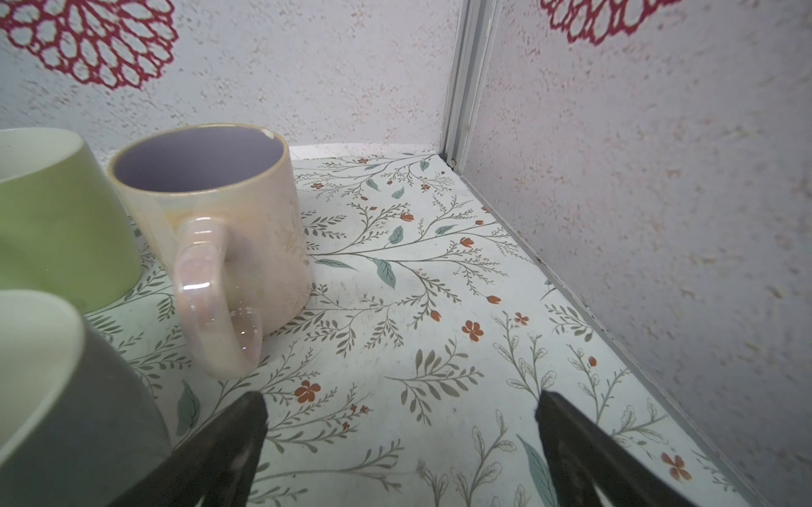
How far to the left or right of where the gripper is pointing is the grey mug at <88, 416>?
My estimate is 10.2 cm left.
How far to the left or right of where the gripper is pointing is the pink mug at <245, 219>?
My estimate is 8.2 cm left.
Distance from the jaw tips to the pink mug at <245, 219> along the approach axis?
Around 7.4 cm forward.
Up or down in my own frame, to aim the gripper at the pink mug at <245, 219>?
Shift up.
